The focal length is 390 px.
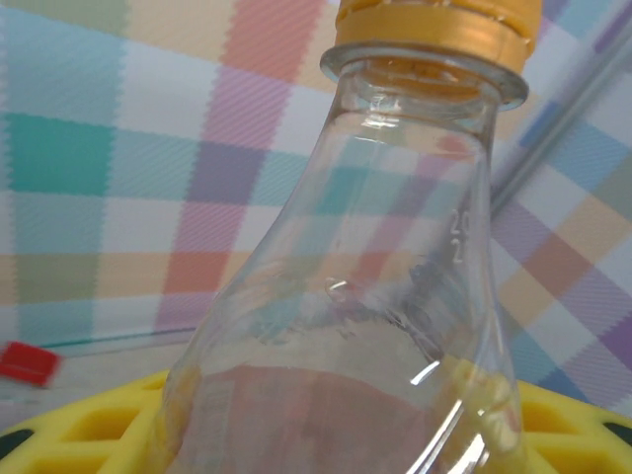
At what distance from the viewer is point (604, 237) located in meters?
0.645

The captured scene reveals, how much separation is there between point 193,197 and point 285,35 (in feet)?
0.719

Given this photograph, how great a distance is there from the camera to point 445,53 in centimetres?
7.5

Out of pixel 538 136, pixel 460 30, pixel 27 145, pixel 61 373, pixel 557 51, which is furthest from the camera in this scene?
pixel 538 136

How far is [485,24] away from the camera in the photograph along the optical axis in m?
0.073

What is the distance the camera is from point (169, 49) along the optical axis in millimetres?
362

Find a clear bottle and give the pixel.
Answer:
(376,326)

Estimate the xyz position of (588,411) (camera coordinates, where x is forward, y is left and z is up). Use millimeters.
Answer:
(66, -48, -30)

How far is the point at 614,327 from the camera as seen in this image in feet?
2.073

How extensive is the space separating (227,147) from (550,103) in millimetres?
579

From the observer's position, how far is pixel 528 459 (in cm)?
5.4

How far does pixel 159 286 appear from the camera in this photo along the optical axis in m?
0.568

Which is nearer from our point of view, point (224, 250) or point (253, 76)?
point (253, 76)

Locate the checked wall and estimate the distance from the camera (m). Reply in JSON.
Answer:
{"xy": [99, 148], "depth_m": 0.397}

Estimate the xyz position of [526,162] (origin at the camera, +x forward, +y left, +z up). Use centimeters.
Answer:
(72.3, -40.7, 14.3)

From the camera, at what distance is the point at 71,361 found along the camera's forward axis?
533 mm

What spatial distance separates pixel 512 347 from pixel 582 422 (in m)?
0.814

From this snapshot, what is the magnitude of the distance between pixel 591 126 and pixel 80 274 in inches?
32.79

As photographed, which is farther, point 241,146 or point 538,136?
point 538,136
